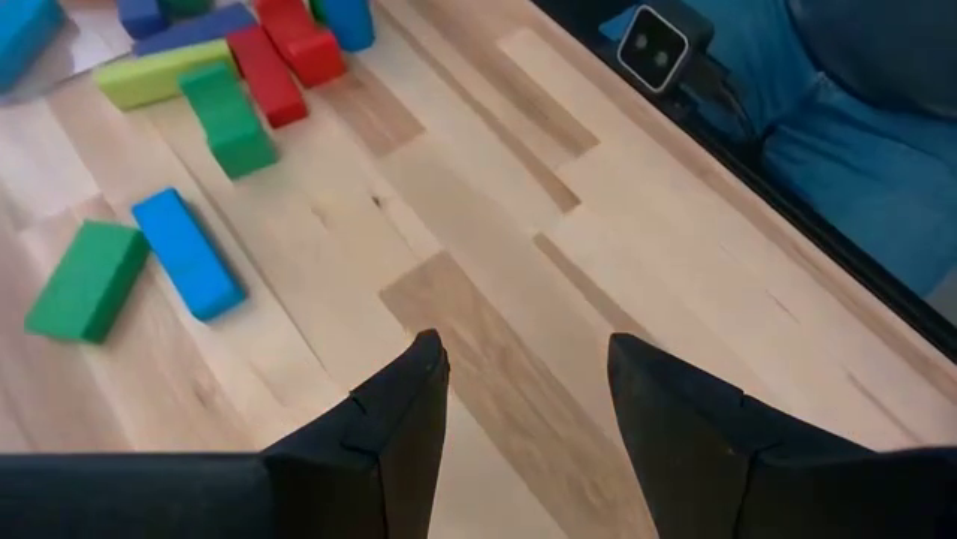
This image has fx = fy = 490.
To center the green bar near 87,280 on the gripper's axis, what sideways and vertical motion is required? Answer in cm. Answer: Move 20.6 centimetres left and 2.8 centimetres down.
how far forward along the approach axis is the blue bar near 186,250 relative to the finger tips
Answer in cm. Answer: It's 14.0 centimetres.
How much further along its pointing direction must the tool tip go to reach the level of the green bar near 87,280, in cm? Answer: About 12.4 centimetres.
